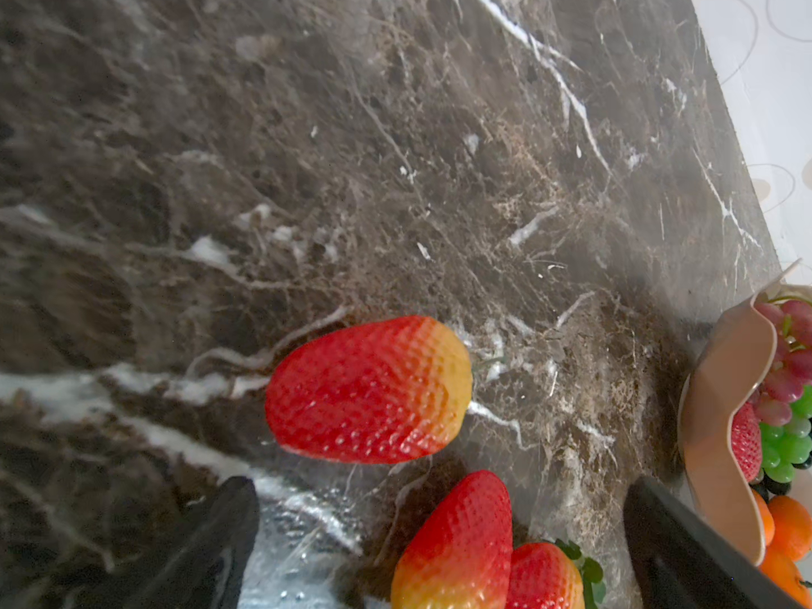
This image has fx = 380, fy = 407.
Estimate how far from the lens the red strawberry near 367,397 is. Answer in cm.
~10.0 cm.
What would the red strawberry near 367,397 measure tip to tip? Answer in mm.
~58 mm.
